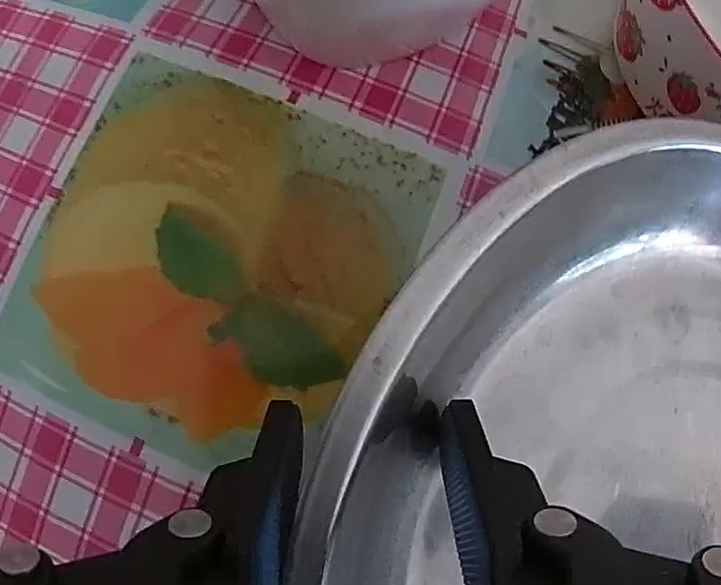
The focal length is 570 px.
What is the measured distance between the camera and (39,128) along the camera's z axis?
0.536 feet

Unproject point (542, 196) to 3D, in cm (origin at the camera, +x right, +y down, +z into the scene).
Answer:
(3.7, -2.0, 11.1)

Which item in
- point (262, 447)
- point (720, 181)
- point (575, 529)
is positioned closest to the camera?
point (575, 529)

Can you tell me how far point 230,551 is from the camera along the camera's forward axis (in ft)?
0.247

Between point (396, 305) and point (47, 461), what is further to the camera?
point (47, 461)

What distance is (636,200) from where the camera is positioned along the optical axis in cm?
13.3

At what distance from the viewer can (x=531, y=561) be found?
0.240 feet

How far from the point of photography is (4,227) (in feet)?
0.514

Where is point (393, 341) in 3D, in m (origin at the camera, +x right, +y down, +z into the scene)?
(0.006, 0.009, 0.100)

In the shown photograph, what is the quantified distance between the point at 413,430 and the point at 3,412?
124 millimetres

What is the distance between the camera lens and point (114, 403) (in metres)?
0.153

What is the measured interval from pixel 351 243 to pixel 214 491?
0.098 m

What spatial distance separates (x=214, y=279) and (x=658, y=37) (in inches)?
6.33

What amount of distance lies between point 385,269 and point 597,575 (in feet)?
0.385

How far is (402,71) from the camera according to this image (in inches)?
7.23

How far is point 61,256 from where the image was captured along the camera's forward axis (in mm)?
158

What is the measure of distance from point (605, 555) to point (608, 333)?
0.086 meters

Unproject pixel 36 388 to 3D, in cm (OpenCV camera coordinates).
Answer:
(-9.8, 3.0, 15.0)

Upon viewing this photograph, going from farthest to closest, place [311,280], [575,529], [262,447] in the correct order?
[311,280], [262,447], [575,529]

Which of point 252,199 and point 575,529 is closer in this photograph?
point 575,529

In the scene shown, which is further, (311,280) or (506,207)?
(311,280)

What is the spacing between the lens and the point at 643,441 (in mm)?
140

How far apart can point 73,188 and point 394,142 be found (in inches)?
4.13
